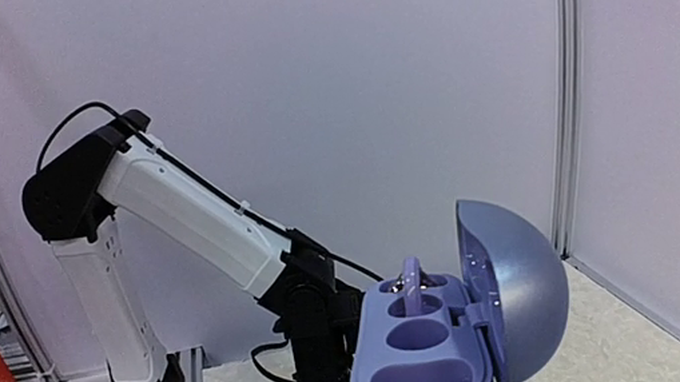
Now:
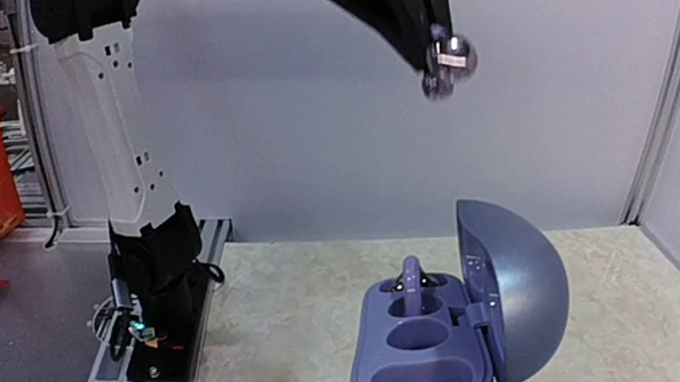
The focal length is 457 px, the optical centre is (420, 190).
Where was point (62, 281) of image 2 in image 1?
out of view
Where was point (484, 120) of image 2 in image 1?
[401, 210]
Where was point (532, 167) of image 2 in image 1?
[455, 237]
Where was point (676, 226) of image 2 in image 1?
[600, 252]
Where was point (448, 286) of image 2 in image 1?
on the gripper
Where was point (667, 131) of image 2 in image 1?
[571, 170]
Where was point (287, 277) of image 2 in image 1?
out of view
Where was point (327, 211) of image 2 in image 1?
hidden
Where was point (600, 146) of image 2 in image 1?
[513, 200]
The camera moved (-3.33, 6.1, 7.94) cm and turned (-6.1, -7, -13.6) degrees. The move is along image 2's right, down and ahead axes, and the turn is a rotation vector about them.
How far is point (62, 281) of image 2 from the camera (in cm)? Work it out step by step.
Same point in image 1: out of view, so can't triangulate
Estimated depth ~ 48.6 cm
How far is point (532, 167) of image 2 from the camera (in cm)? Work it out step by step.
Same point in image 1: (455, 237)
Lens distortion: small
With the camera's turn undone = (455, 237) rotated by (6.1, 7, 13.6) degrees = (505, 203)
Disparity in y = 203 - 167 = 36 px
Pixels from centre = 203 - 190 = 13 px
Depth = (focal length * move down - pixels from centre * move ahead) / disparity = (457 * 6.1 - 13 * 7.94) / 36 = (2787.7 - 103.22) / 36 = 2684.48 / 36 = 74.6 cm
